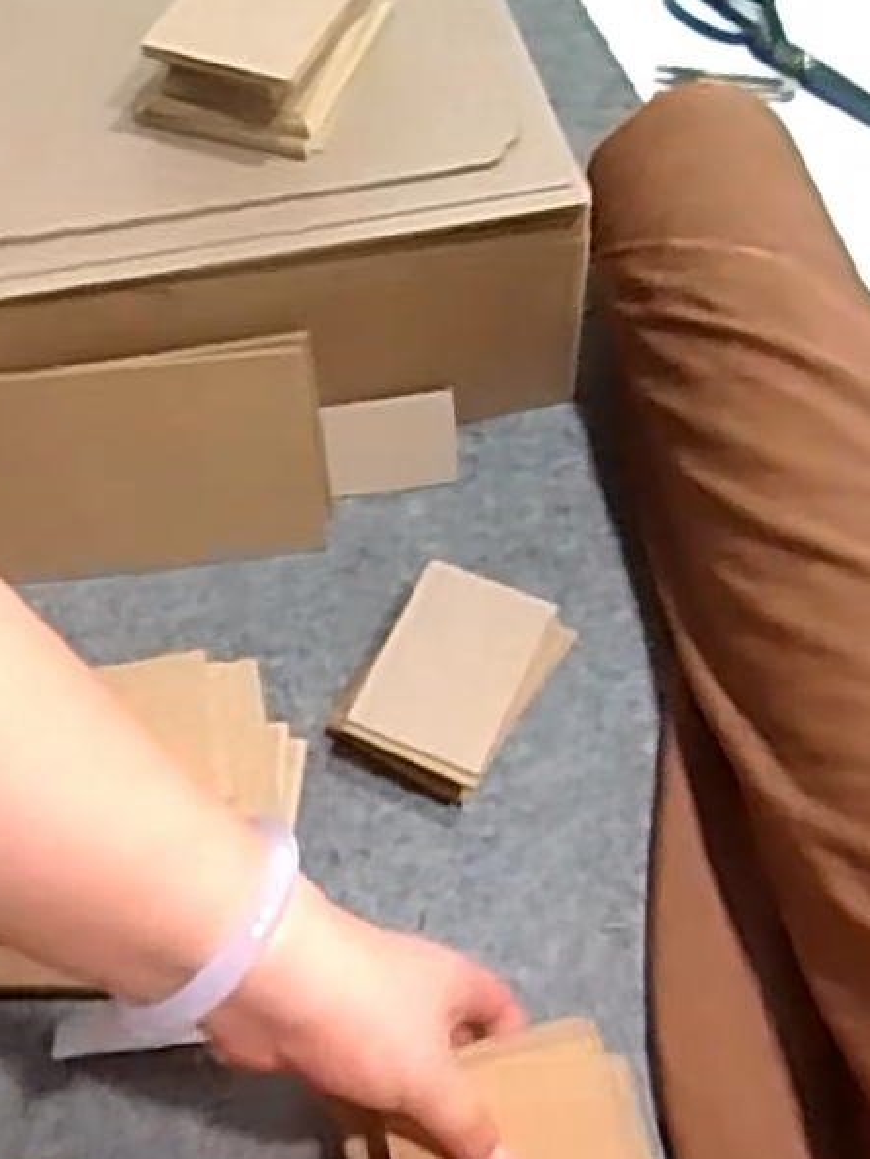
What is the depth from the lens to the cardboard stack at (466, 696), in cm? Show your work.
Opposite edges: (511, 586), (393, 771)
Real size across the line of sight ≈ 10.8 cm
Apparent size = √((511 − 393)² + (771 − 586)²) = 219 px
Focal length ≈ 1340 px
Depth = focal length × real size / apparent size = 1340 × 10.8 / 219 = 66.1 cm
